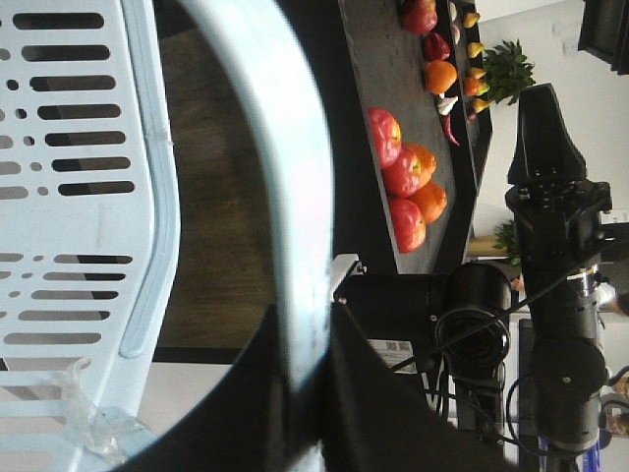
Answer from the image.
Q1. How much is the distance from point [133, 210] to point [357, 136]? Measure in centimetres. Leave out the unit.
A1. 48.6

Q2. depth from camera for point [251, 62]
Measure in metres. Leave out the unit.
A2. 0.075

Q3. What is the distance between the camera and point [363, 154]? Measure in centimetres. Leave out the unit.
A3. 73.1

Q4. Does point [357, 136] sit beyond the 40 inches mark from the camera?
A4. No

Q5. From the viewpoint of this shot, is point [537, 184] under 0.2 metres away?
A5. No

